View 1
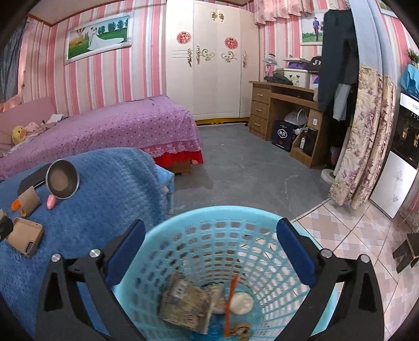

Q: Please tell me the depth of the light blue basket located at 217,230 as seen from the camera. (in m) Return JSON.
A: {"estimate_m": 0.242}
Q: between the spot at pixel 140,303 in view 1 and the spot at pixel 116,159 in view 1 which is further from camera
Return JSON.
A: {"estimate": "spot at pixel 116,159 in view 1"}
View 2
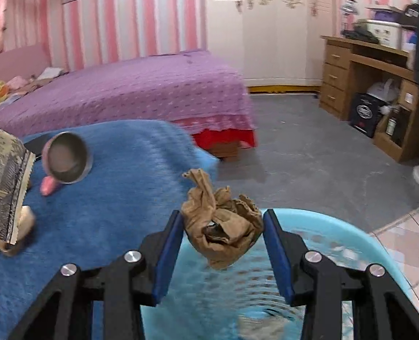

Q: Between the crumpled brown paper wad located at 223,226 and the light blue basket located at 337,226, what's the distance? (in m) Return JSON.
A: {"estimate_m": 0.173}
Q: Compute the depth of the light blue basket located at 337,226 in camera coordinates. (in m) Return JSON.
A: {"estimate_m": 0.214}
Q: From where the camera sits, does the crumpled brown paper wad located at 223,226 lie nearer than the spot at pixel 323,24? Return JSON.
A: {"estimate": true}
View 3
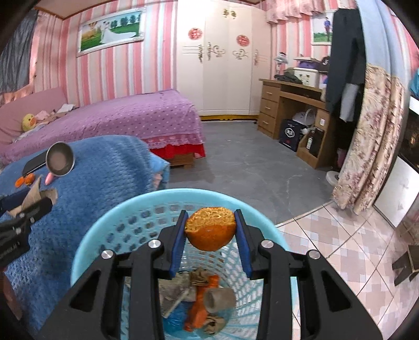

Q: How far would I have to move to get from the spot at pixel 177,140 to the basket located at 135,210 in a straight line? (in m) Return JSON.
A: {"estimate_m": 0.856}
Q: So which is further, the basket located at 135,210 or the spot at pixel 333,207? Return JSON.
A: {"estimate": "spot at pixel 333,207"}
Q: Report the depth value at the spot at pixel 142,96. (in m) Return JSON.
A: {"estimate_m": 1.616}
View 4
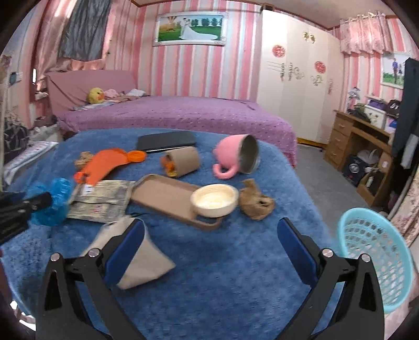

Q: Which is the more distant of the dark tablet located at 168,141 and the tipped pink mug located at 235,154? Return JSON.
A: {"estimate": "dark tablet"}
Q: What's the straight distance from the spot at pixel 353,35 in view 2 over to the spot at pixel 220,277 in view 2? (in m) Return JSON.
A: {"estimate_m": 2.043}
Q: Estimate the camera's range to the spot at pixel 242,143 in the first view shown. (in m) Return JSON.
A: {"estimate_m": 1.834}
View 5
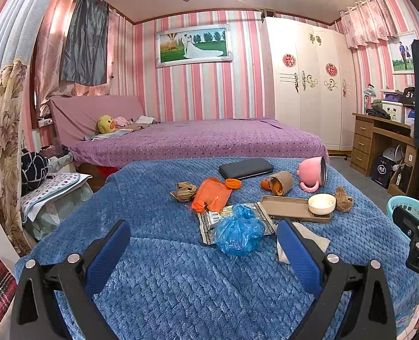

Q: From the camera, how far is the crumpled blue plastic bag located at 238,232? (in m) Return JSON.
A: {"estimate_m": 0.210}
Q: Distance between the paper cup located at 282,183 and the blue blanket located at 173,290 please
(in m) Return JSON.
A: {"estimate_m": 0.304}
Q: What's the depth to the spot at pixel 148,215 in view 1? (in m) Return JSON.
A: {"estimate_m": 0.305}
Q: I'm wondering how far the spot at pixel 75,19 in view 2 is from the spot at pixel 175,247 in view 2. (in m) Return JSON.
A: {"estimate_m": 3.291}
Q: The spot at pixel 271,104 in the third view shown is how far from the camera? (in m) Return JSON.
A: {"estimate_m": 1.745}
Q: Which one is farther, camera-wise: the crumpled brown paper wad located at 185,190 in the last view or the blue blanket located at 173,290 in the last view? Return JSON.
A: {"estimate": "crumpled brown paper wad"}
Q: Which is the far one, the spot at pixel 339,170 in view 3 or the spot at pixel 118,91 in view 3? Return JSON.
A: {"estimate": "spot at pixel 118,91 in view 3"}
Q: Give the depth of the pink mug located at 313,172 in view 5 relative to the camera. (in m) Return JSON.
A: {"estimate_m": 0.387}
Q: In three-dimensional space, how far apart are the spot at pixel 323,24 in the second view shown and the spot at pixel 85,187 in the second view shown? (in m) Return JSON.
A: {"estimate_m": 2.837}
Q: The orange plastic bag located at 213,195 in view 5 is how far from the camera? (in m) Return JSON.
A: {"estimate_m": 0.359}
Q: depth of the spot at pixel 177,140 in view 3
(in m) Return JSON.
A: {"estimate_m": 1.022}
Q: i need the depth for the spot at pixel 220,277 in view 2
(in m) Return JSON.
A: {"estimate_m": 0.262}
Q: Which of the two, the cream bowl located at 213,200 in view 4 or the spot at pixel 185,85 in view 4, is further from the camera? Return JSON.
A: {"estimate": "spot at pixel 185,85 in view 4"}
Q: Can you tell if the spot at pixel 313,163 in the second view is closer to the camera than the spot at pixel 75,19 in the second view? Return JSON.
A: {"estimate": true}
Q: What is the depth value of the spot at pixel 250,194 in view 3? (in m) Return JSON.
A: {"estimate_m": 0.999}
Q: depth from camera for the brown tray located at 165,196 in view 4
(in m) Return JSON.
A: {"estimate_m": 0.238}
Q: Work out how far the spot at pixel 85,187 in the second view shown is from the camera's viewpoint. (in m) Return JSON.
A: {"estimate_m": 0.286}
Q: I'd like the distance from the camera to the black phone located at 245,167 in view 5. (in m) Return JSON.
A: {"estimate_m": 0.508}
